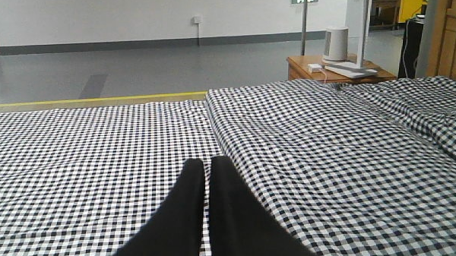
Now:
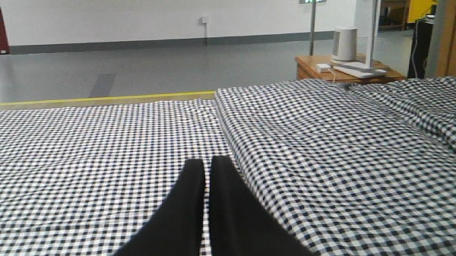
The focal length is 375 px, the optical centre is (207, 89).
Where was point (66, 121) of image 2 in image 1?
[55, 123]
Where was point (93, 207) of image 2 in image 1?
[81, 212]
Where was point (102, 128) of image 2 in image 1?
[91, 130]
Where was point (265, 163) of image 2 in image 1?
[256, 165]
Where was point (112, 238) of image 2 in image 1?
[100, 244]
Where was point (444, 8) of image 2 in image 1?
[435, 8]
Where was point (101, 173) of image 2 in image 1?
[89, 177]
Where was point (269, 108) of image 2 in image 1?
[260, 109]
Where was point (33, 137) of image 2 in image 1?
[20, 141]
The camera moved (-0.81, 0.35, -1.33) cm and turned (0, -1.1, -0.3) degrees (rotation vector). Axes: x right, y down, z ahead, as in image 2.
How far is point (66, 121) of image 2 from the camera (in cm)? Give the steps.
In image 1: (55, 123)
Lens distortion: small
Corrected for the turn = (55, 123) rotated by (0, 1.1, 0.3) degrees = (63, 122)
Shift in x = 63 - 66 = -3 px, too small to triangulate
Depth ≈ 138.1 cm
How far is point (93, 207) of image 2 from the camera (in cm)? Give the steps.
In image 1: (81, 212)
Lens distortion: small
Corrected for the turn = (81, 212) rotated by (0, 1.1, 0.3) degrees = (88, 211)
Shift in x = 88 - 93 = -5 px, too small to triangulate
Depth ≈ 87.4 cm
